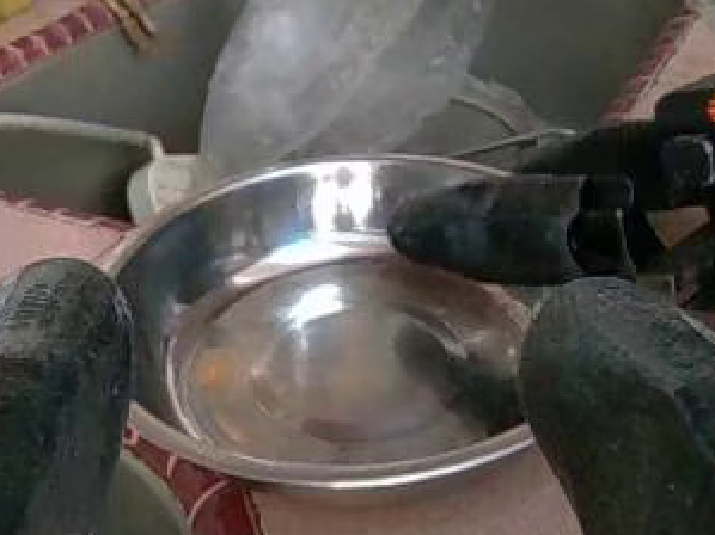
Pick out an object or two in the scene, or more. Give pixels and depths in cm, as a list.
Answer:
- bowl (280, 364): 28.2 cm

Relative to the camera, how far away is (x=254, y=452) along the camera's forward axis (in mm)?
249

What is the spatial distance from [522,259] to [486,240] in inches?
0.50

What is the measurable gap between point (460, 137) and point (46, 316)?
1.912ft

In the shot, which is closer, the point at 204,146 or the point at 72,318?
the point at 72,318

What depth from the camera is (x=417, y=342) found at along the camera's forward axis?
284 millimetres

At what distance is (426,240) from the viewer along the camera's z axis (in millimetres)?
289

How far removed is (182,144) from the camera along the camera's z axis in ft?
2.19

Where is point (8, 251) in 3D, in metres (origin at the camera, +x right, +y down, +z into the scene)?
(-0.130, -0.006, 0.347)

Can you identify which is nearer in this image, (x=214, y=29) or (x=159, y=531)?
(x=159, y=531)

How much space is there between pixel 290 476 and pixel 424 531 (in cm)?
3.6

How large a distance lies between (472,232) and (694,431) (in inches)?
8.06

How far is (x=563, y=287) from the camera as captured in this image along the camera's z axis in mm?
105

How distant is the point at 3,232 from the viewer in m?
0.36

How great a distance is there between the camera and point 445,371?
27.3 centimetres

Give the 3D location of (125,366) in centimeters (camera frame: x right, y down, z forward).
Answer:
(-2.5, 1.1, 10.2)

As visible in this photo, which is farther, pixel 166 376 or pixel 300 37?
pixel 300 37

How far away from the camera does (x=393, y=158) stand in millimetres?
315
